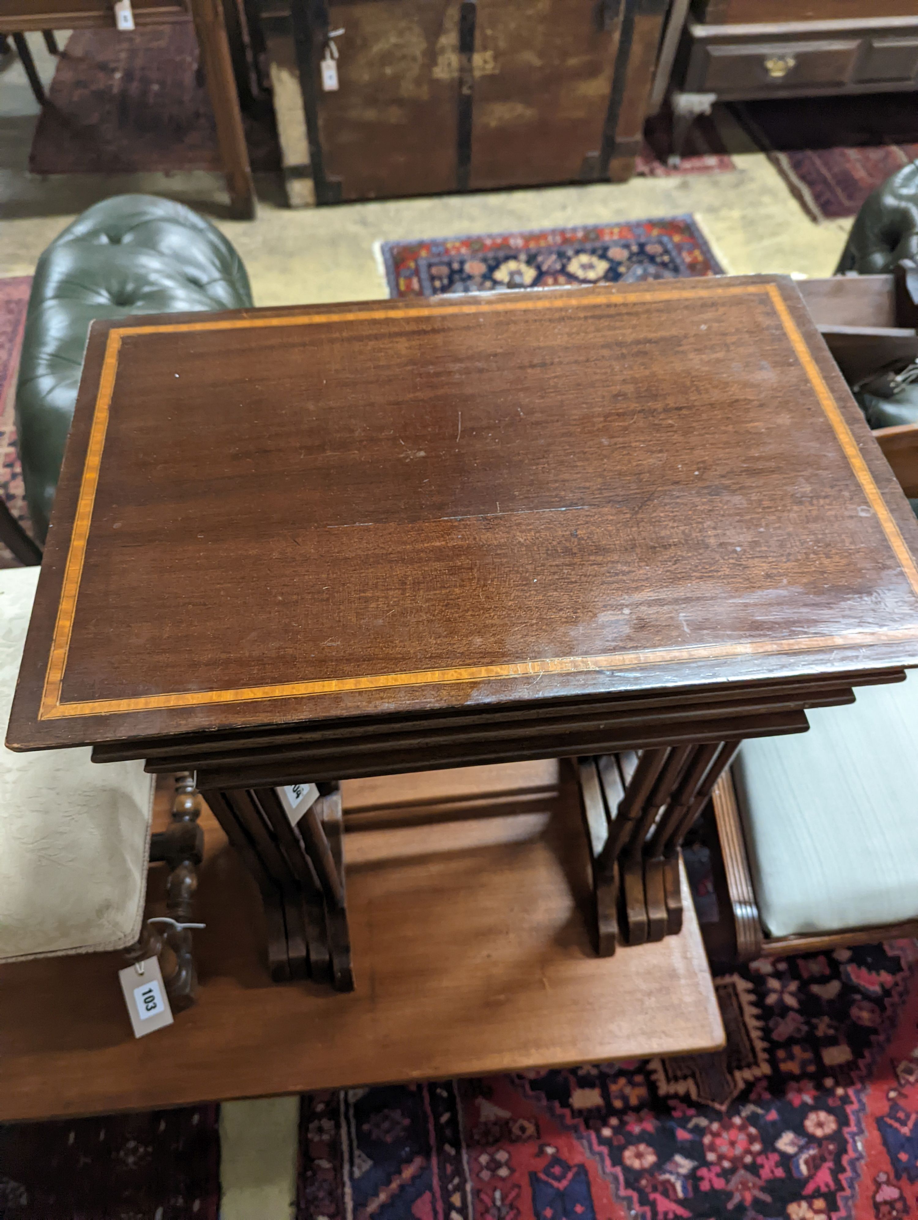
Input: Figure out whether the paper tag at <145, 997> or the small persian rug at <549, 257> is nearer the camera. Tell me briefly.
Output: Going with the paper tag.
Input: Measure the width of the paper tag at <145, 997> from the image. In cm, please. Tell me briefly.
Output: 3.5 cm
